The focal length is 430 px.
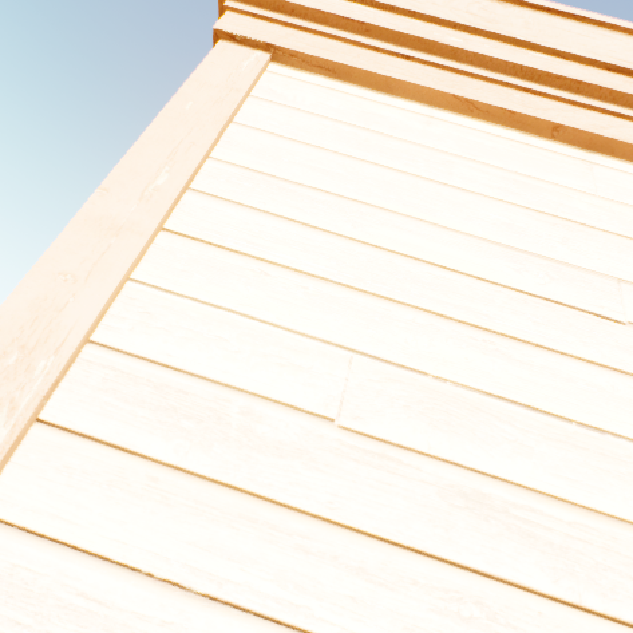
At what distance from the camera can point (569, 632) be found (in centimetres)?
71

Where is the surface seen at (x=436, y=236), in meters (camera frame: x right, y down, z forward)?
(0.31, -0.21, 1.16)

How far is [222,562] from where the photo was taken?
2.14 ft

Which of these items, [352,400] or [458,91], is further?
[458,91]

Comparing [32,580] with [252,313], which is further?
[252,313]

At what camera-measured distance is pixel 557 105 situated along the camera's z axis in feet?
5.06

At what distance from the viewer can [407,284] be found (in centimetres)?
105

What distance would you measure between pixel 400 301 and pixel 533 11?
1.35m

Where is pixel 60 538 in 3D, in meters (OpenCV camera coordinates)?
(-0.40, 0.35, 0.62)

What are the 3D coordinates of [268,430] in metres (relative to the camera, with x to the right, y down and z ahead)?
(-0.09, 0.21, 0.78)

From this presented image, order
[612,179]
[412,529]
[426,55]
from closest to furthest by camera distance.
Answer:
1. [412,529]
2. [612,179]
3. [426,55]

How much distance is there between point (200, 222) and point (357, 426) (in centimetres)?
61

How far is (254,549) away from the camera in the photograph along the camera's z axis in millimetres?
674

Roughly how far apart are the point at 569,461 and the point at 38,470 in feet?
3.20

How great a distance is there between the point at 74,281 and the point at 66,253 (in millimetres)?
81

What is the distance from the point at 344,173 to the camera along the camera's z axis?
4.05ft

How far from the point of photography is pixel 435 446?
84cm

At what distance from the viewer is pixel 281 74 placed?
1.46 meters

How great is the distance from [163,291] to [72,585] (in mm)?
552

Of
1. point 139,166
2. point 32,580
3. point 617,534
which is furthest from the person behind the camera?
point 139,166

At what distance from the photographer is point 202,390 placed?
801 millimetres

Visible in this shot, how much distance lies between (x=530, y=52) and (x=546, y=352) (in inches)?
46.4

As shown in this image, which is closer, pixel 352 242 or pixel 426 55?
pixel 352 242
